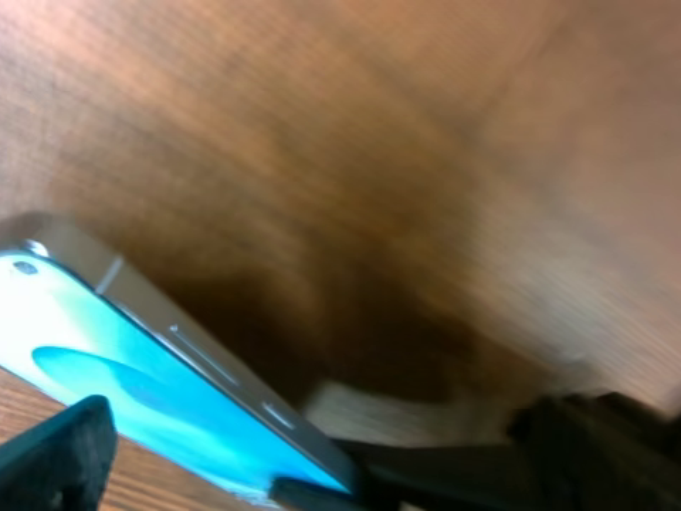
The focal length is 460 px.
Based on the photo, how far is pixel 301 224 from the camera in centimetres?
15.4

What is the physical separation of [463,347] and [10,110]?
0.17 meters

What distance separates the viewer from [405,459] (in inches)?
5.11

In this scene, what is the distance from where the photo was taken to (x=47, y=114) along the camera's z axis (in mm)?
124

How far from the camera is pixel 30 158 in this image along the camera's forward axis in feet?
0.42

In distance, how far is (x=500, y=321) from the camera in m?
0.19

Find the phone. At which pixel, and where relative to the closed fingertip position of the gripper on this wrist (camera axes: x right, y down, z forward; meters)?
(84, 361), offset (-0.048, -0.013, -0.004)

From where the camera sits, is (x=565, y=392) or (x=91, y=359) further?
(x=565, y=392)

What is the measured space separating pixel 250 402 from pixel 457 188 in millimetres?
106

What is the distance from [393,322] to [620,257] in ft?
0.33

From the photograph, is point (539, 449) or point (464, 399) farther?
point (464, 399)

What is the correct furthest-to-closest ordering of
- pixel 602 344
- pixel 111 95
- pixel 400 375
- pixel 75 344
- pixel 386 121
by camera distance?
pixel 602 344, pixel 400 375, pixel 386 121, pixel 111 95, pixel 75 344

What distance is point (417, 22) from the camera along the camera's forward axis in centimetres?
14.1

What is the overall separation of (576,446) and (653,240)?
0.494 feet

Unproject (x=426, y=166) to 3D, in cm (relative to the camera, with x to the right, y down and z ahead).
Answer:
(2.9, -3.0, 15.8)

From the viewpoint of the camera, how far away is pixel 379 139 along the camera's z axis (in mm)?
151

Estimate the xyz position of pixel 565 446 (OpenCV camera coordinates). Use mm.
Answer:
(40, 34, 83)

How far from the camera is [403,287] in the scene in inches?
6.77
